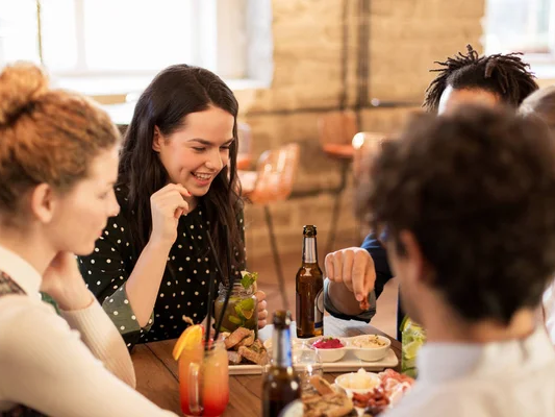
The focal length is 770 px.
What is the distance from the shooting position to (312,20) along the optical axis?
5.02m

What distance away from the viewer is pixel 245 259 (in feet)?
7.59

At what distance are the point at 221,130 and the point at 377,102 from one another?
126 inches

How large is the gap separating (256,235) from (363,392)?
3.69m

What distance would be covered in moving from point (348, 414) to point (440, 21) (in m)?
4.49

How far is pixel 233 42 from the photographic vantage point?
5.22 metres

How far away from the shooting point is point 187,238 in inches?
86.6

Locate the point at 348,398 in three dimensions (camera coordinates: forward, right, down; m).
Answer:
(1.37, 0.13, 0.34)

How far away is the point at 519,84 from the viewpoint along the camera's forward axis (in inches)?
80.0

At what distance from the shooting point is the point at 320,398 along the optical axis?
4.51ft

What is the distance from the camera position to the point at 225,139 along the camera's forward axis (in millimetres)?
2161

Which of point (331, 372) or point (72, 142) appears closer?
point (72, 142)

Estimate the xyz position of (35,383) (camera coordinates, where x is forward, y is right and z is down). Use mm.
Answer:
(1155, -363, 262)

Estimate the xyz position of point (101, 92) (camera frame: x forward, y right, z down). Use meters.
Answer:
(4.68, -1.07, -0.71)

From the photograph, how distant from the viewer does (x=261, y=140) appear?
5.03 metres

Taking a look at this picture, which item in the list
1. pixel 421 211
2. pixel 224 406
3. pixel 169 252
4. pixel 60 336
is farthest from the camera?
pixel 169 252

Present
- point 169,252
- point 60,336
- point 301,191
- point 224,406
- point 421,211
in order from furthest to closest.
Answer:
point 301,191 > point 169,252 > point 224,406 > point 60,336 > point 421,211

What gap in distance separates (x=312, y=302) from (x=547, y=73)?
501cm

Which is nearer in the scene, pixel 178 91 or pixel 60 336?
pixel 60 336

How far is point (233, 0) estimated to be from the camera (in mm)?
5142

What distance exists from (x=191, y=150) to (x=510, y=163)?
1.40 metres

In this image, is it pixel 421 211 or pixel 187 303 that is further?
pixel 187 303

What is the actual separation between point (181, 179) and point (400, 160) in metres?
1.36
